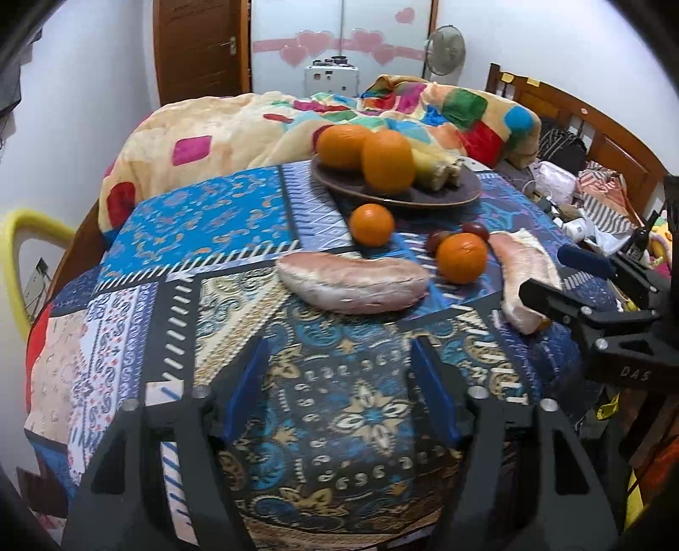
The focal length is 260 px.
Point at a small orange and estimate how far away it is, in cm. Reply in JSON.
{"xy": [371, 222], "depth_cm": 18.4}
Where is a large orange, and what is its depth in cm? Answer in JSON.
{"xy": [461, 255], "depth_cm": 15.5}
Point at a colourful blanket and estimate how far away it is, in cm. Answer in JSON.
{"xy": [189, 142], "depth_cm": 45.0}
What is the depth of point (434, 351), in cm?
9.8
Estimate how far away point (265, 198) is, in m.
0.25
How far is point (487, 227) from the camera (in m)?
0.23
